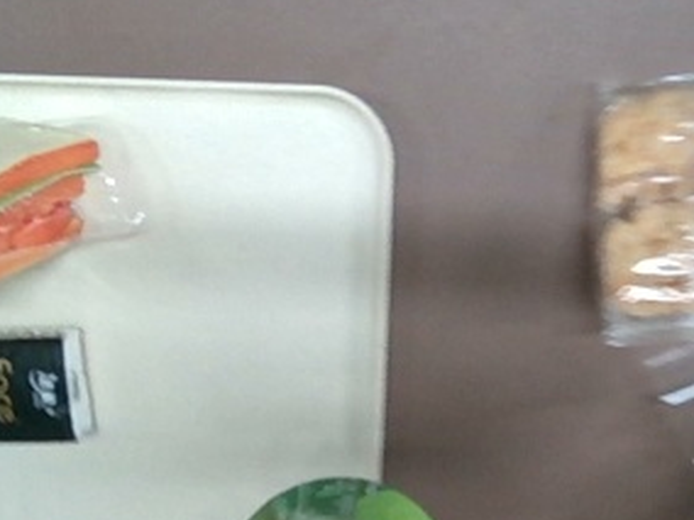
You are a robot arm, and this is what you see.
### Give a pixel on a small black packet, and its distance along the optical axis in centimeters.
(6, 386), 45.4 centimeters

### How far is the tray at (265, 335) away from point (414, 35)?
15.9 centimeters

